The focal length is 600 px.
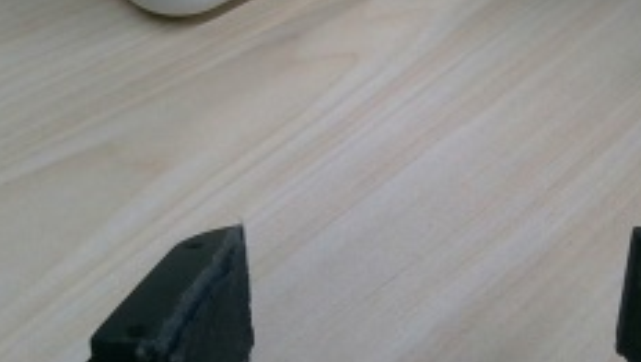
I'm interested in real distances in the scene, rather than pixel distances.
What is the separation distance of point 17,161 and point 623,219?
0.186m

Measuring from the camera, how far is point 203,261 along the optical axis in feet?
0.288

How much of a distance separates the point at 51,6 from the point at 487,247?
7.08 inches

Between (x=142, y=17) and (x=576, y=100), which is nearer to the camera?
(x=576, y=100)

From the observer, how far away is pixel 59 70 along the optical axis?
0.216 meters

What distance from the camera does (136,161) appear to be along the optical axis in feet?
0.628

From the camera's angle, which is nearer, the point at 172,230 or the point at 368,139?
the point at 172,230

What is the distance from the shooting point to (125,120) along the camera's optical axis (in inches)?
7.95

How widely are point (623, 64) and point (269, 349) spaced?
17.0cm

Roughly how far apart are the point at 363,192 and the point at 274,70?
0.197ft

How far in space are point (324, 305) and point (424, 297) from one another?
0.028 m

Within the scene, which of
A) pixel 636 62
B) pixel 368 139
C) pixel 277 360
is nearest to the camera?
pixel 277 360

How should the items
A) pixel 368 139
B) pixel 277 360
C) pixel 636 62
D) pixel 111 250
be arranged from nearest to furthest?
pixel 277 360 → pixel 111 250 → pixel 368 139 → pixel 636 62

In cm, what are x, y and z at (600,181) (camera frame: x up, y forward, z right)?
(0.0, 18.8, 9.2)

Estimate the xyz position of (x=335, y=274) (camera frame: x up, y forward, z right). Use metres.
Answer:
(-0.026, 0.167, 0.005)

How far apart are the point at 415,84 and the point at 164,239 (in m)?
0.101

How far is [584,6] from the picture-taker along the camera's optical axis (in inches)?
9.57

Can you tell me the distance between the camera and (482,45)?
0.745ft

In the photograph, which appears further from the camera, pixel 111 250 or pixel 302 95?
pixel 302 95

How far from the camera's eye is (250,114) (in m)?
0.204

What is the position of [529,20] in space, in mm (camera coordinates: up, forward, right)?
(64, 237, 83)

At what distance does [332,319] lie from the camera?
159 mm

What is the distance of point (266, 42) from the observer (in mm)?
226
